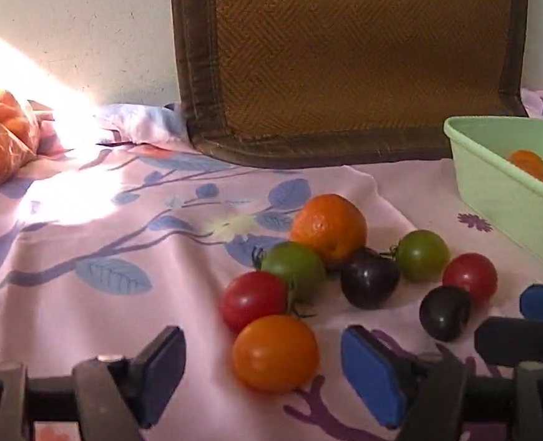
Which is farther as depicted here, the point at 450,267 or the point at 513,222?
the point at 513,222

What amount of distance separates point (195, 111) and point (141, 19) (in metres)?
0.098

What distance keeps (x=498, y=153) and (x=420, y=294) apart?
0.197 meters

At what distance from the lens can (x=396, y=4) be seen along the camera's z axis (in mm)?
403

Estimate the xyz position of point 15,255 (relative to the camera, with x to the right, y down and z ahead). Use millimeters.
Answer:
(-137, 18, 223)

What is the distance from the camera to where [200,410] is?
162 mm

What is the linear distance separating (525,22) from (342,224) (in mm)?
417

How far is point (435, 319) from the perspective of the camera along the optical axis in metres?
0.197

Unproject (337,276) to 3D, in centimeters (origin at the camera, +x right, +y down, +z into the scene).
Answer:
(3.4, 2.9, 23.9)

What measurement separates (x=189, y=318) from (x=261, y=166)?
0.624ft

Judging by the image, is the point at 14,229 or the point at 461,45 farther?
the point at 461,45

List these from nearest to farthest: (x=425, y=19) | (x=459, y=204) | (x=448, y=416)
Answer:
(x=448, y=416)
(x=459, y=204)
(x=425, y=19)

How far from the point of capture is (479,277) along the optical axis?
21.1 centimetres

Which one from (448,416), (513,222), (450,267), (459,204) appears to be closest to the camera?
(448,416)

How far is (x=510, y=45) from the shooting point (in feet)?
1.513

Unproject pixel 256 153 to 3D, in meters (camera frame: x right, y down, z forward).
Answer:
(-0.012, -0.053, 0.368)

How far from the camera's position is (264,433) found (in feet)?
0.516

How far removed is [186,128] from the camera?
1.300 feet

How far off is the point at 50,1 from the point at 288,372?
352 mm

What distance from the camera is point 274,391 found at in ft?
0.554

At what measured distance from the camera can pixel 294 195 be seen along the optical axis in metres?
0.316

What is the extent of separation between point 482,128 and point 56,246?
0.324 m

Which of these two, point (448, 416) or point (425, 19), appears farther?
point (425, 19)
